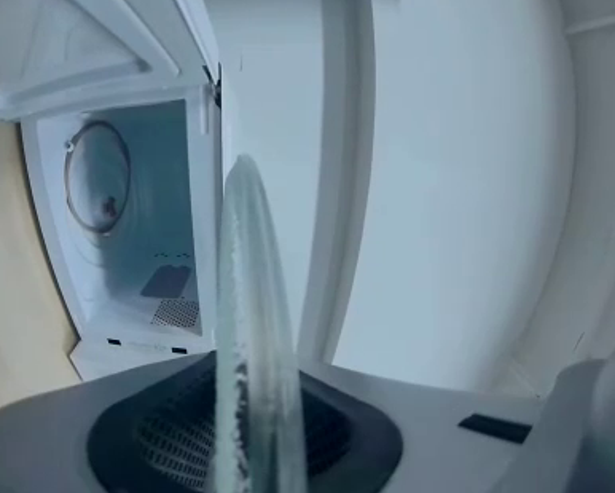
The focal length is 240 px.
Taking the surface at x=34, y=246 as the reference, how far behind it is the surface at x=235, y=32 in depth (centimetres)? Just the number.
57.5
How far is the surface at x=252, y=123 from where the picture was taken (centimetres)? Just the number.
90.0
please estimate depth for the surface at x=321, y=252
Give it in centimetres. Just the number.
116.0
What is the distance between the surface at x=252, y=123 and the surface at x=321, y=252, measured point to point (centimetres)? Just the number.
65.4
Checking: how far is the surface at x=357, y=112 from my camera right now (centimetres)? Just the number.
97.2
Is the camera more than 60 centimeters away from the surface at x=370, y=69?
yep
